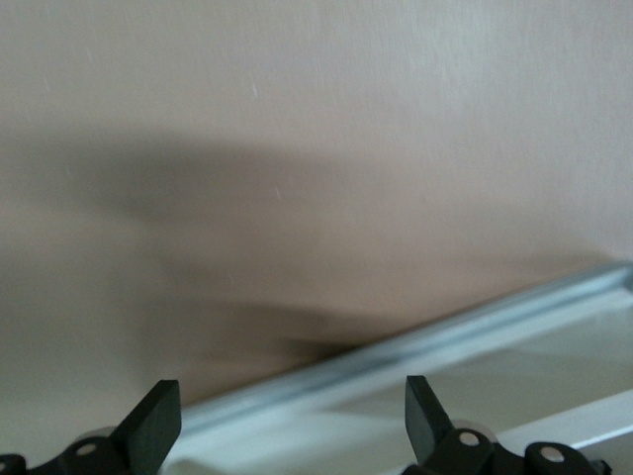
Question: What's the range from the camera to the surface at 436,421, in cm? Digits only.
Answer: 12

Question: What's the range from the camera to the surface at 342,69, in cm? Digits only.
Answer: 16

Question: What's the range from the camera to the surface at 347,329, in cm? Digits only.
Answer: 21

Question: What's the range from the camera to the surface at 432,244, in cm? Digits only.
Answer: 19

Question: What's the range from the camera to the surface at 136,120, in cm? Digits only.
Answer: 17

Question: What's the range from the camera to the surface at 425,314, in cm? Digits only.
Answer: 21

